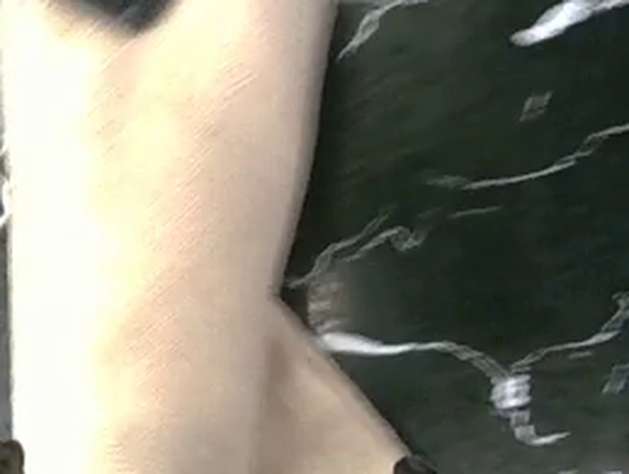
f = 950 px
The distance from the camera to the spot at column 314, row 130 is 181 millimetres.
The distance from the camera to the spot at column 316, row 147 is 187 millimetres.
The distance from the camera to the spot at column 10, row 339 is 204 millimetres.
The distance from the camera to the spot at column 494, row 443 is 191 millimetres.
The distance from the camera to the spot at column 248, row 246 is 171 millimetres.
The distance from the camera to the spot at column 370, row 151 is 186 millimetres.
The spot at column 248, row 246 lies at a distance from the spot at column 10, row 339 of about 68 millimetres.
